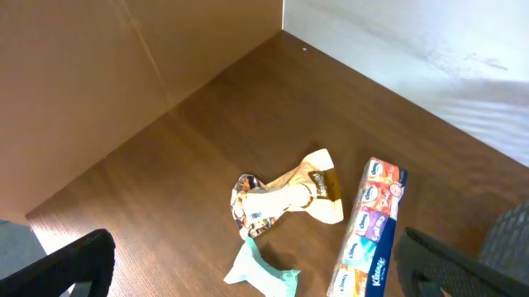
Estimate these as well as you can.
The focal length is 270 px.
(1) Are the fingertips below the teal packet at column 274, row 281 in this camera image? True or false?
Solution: False.
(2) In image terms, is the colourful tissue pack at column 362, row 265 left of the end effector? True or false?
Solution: False.
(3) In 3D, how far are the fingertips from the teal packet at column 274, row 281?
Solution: 382 millimeters.
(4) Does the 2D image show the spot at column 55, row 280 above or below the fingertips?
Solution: Below.
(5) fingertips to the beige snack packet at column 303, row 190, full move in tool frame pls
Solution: 74 millimeters right; 228 millimeters down; 359 millimeters forward.
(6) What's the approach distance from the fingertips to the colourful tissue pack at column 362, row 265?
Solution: 235 millimeters.
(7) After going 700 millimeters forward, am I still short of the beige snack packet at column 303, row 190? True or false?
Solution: False.
